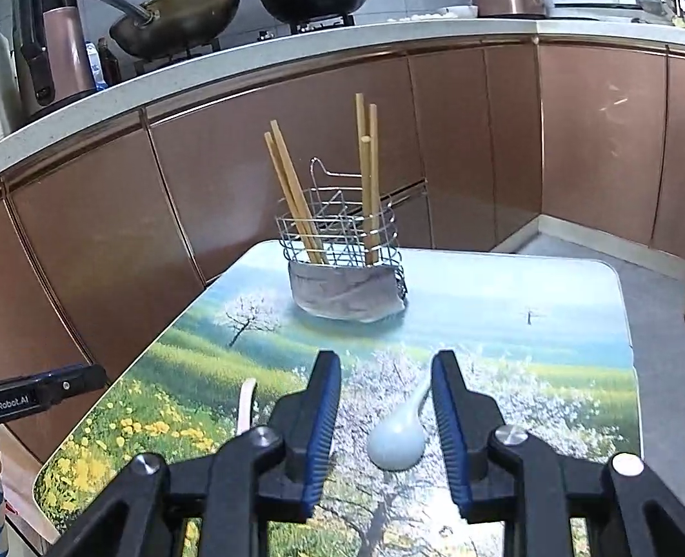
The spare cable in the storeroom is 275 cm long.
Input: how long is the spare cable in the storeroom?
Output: 275 cm
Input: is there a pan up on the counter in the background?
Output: Yes, there is
Input: Give me the range from the camera to the surface at [548, 23].
Output: 89.7cm
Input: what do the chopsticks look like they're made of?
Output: They look like wood or bamboo.
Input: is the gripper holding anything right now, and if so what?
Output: No, the jaws are open and not gripping anything.
